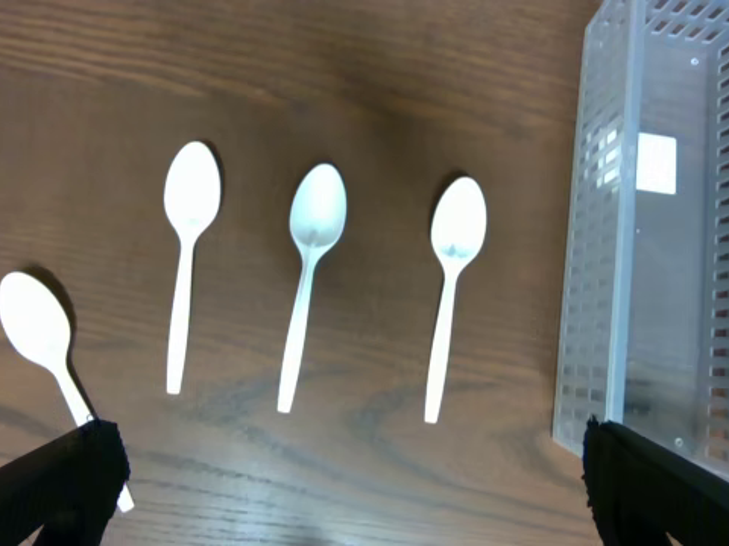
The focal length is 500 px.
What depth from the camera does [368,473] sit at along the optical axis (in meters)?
0.324

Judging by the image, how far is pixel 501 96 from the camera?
0.373m

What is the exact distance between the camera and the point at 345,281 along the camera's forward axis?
341 mm

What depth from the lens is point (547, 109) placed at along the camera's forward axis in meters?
0.375

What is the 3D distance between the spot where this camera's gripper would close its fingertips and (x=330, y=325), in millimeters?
242

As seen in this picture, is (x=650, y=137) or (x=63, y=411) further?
(x=650, y=137)

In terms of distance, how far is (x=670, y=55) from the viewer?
0.388 metres

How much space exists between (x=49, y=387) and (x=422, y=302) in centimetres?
25.4

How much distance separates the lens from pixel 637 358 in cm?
35.1

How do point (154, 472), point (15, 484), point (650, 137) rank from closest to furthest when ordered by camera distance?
point (15, 484), point (154, 472), point (650, 137)

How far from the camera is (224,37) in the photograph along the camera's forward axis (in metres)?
0.360

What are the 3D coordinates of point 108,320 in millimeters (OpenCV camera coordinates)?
(-171, 32, 323)

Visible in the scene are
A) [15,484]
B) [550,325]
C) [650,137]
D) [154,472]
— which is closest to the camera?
[15,484]

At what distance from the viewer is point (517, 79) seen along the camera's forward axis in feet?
1.234

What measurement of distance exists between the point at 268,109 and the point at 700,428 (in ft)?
1.237

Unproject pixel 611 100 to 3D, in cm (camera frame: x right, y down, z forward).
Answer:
(15.9, -11.2, 32.2)

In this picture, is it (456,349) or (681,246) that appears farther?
(681,246)

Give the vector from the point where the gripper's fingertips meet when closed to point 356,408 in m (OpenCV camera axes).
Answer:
(-0.002, 0.057, 0.235)

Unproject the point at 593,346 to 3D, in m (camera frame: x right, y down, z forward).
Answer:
(0.137, 0.044, 0.299)

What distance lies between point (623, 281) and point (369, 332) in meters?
0.157

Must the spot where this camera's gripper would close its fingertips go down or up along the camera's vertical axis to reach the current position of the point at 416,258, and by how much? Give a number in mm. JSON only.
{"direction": "up", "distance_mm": 44}

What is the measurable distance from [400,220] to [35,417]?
0.902 feet

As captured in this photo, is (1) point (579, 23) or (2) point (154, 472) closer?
(2) point (154, 472)

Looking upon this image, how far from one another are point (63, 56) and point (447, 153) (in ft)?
0.942

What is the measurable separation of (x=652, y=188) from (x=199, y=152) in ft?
1.075

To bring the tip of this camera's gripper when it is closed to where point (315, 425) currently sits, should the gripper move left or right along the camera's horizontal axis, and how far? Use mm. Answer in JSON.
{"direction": "left", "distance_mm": 29}

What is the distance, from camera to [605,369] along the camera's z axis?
28.1 cm
